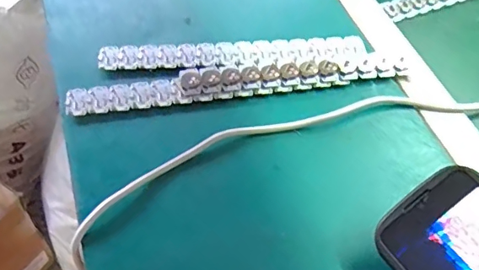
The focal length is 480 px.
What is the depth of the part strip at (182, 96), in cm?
43.9
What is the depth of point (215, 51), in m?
0.458
